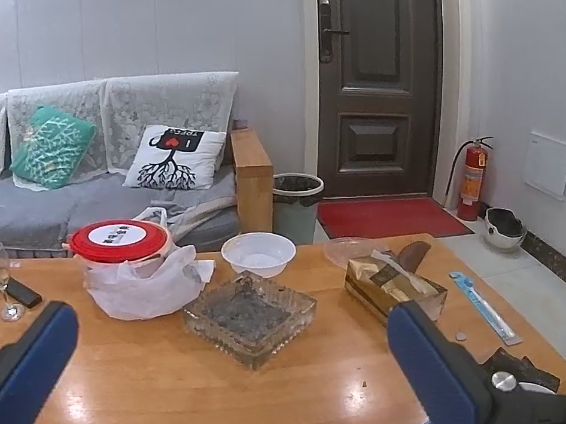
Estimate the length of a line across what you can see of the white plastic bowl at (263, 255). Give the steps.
Physical span ≈ 14.5 cm
Edges: (222, 255), (295, 255)
Span in the image = 295 - 222 = 73 px
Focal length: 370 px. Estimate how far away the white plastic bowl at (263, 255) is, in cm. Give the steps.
Distance from the camera = focal length · physical span / span in the image = 370 · 14.5 / 73 = 73.5 cm
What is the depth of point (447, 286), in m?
0.61
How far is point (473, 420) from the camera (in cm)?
5.5
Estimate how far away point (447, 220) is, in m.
1.97
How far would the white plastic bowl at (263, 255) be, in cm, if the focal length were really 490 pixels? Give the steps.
Distance from the camera = focal length · physical span / span in the image = 490 · 14.5 / 73 = 97.3 cm
